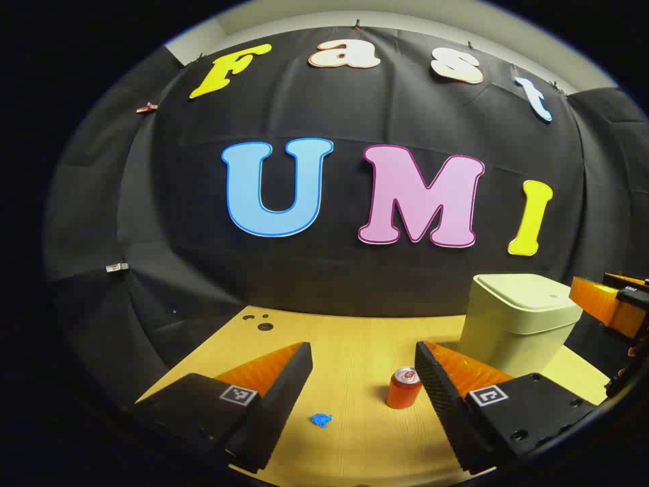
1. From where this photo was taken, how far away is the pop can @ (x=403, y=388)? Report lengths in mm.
272 mm
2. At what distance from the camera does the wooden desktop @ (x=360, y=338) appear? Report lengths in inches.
22.5 in
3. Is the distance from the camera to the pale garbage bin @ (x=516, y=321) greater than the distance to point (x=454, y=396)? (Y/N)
Y
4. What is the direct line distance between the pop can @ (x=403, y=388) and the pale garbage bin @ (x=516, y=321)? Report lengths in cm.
22.4 cm
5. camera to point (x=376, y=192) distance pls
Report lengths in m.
0.557 m
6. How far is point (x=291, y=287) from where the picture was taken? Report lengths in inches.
26.7 in
